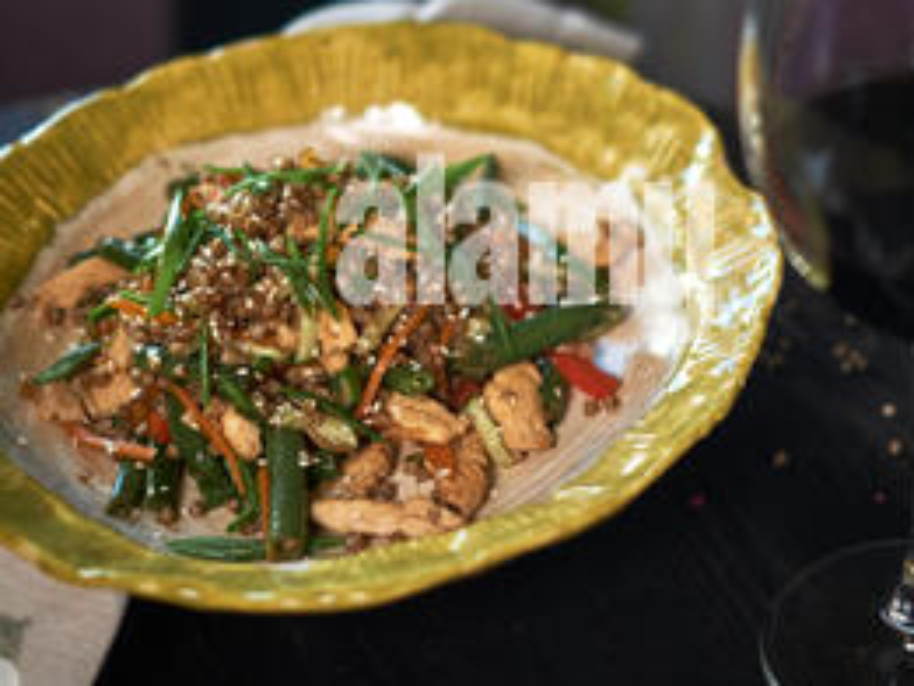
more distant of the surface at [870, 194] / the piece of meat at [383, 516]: piece of meat at [383, 516]
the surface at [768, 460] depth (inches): 33.6
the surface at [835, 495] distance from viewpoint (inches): 33.1
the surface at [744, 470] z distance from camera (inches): 33.5
